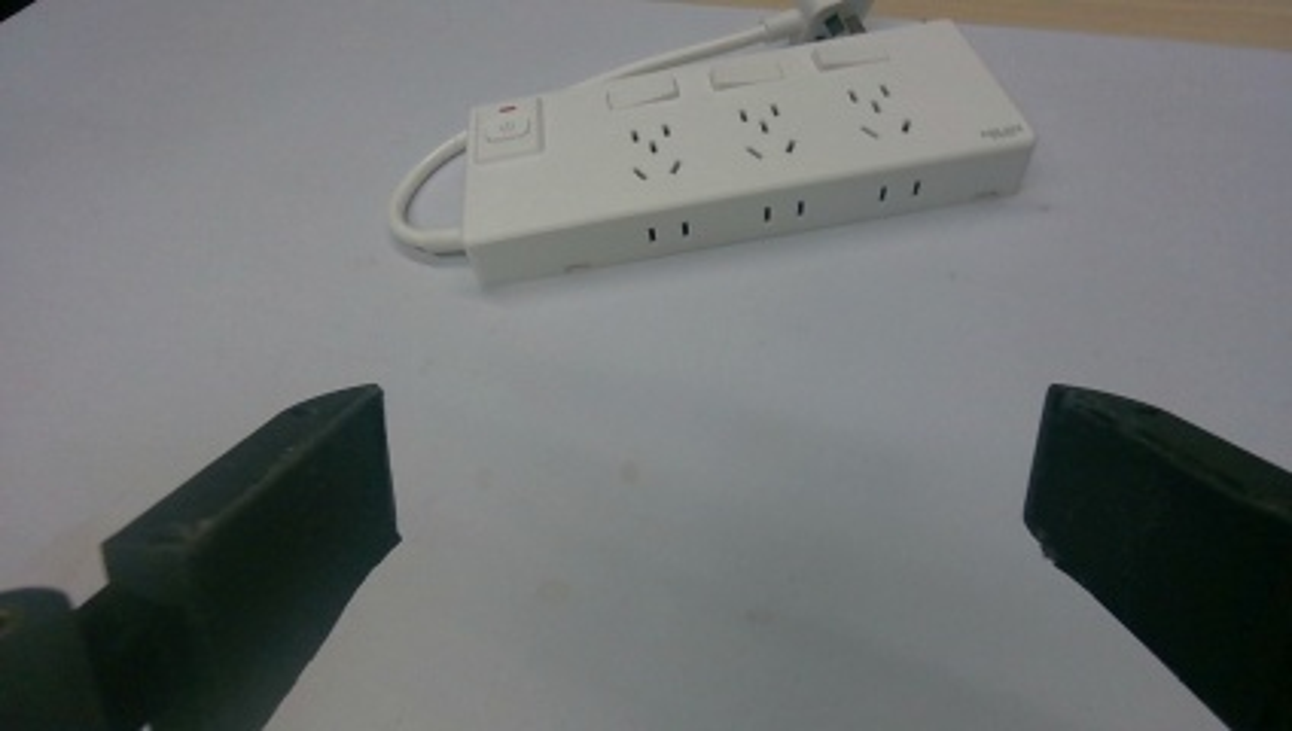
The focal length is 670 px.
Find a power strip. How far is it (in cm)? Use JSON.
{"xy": [748, 144], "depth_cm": 25.3}
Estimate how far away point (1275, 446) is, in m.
0.186
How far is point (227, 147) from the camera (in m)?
0.346
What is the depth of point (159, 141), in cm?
35.7
